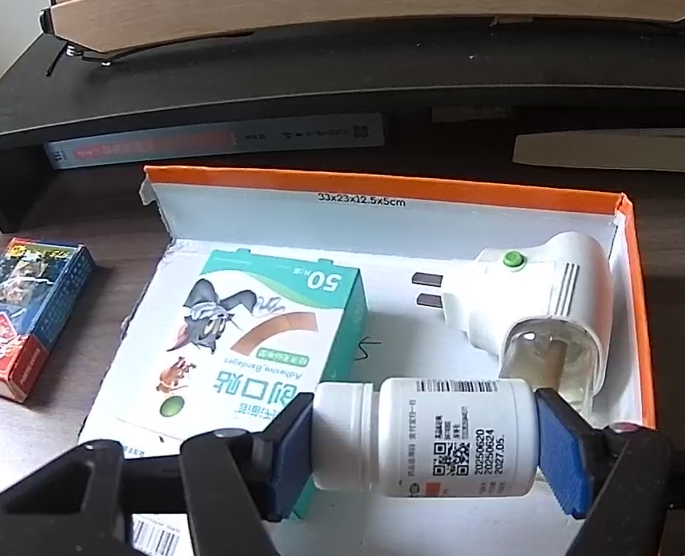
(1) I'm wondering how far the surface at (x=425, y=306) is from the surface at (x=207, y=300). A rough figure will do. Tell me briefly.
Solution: Approximately 9 centimetres.
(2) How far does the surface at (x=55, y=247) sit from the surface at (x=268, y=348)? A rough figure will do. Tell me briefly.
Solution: I get 16 centimetres.
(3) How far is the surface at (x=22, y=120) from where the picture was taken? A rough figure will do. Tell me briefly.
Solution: 29 centimetres from the camera.
